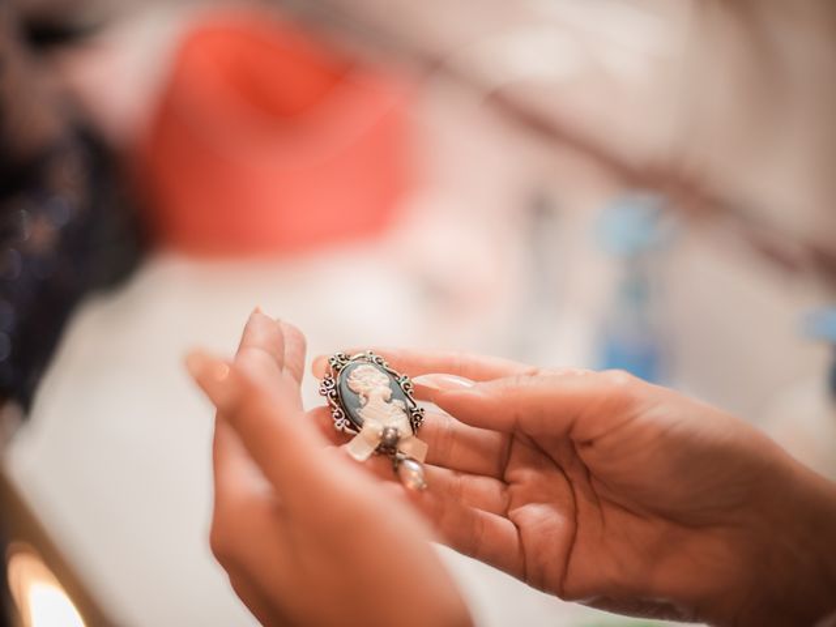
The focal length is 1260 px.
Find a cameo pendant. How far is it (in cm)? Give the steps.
Location: (376, 413)
Edges: (337, 353), (425, 486)
Apparent size = sqrt((425 - 337)**2 + (486 - 353)**2) = 159 px
Physical size ~ 4.8 cm
Depth = focal length * physical size / apparent size = 1260 * 4.8 / 159 = 38.0 cm
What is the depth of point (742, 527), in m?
0.400
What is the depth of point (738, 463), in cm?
39.2
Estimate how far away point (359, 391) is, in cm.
38.0
